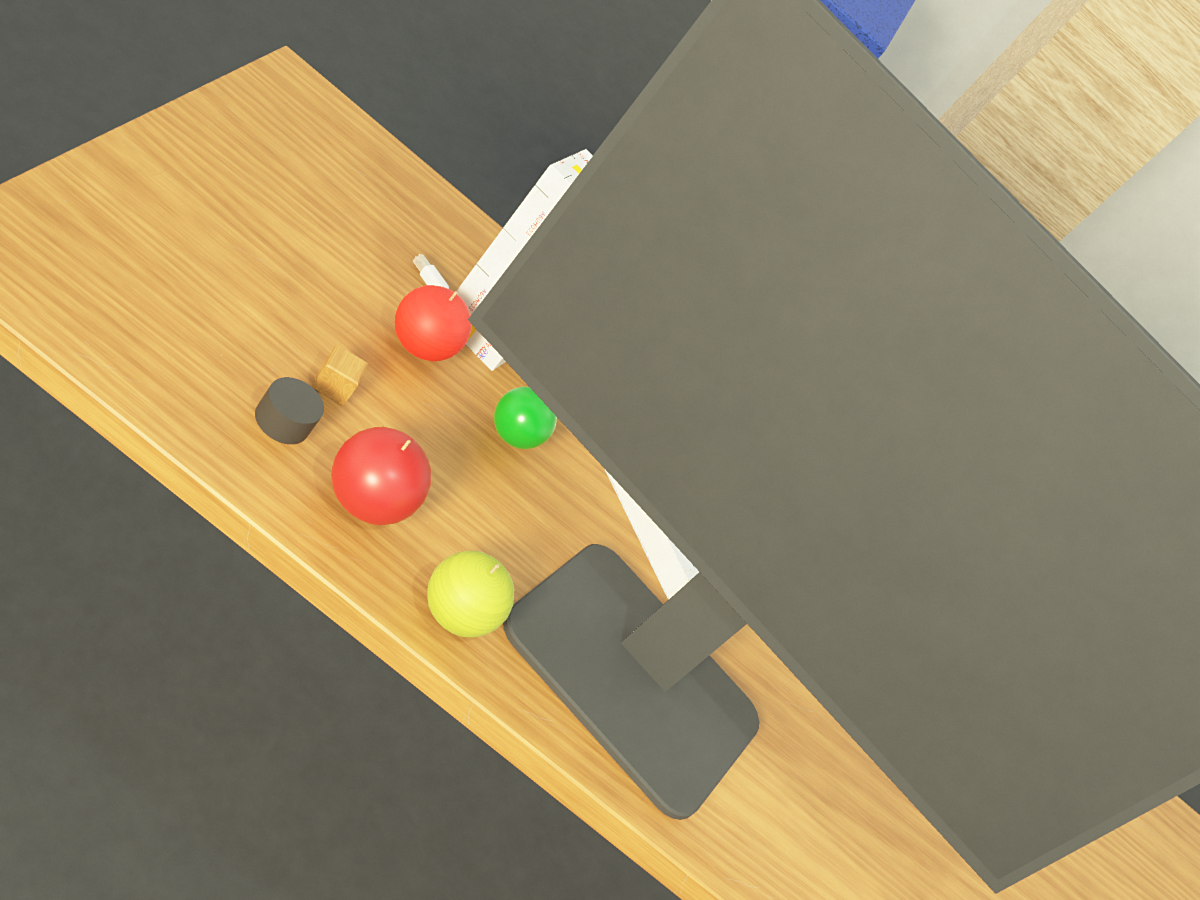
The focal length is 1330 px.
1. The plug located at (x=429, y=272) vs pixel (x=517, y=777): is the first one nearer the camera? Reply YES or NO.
YES.
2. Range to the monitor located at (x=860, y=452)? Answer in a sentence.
The picture puts the monitor located at (x=860, y=452) at a depth of 94.0 cm.
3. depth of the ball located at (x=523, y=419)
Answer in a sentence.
The range from the camera to the ball located at (x=523, y=419) is 117.4 cm.
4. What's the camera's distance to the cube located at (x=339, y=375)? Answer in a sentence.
From where the picture was taken, the cube located at (x=339, y=375) is about 109.7 cm away.
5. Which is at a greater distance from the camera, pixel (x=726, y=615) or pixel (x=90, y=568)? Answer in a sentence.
Of pixel (x=726, y=615) and pixel (x=90, y=568), the one farther from the camera is pixel (x=90, y=568).
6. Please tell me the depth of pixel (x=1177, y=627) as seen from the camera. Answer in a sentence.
The camera depth at pixel (x=1177, y=627) is 87.0 cm.
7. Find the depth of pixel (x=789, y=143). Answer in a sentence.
The picture puts pixel (x=789, y=143) at a depth of 88.7 cm.
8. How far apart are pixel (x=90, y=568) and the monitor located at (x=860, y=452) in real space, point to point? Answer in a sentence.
The Euclidean distance from pixel (x=90, y=568) to the monitor located at (x=860, y=452) measures 112.6 cm.
